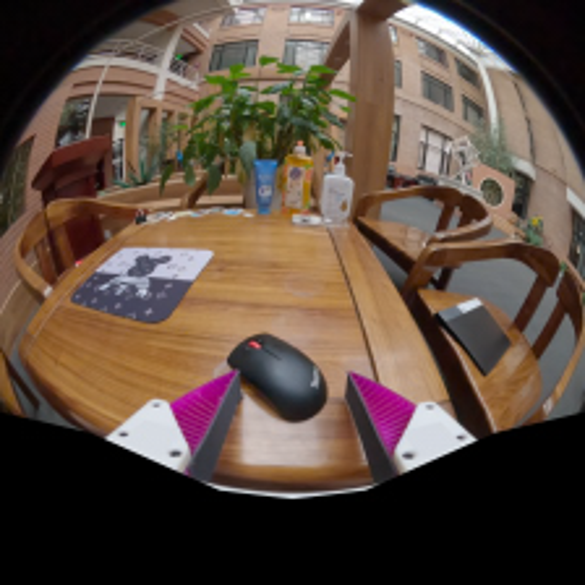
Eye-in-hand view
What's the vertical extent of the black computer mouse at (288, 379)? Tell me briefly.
It's 2.8cm tall.
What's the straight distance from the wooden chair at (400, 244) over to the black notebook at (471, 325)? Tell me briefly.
57.6cm or so.
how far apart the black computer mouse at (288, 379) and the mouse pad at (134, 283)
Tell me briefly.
Around 30.3cm, point to point.
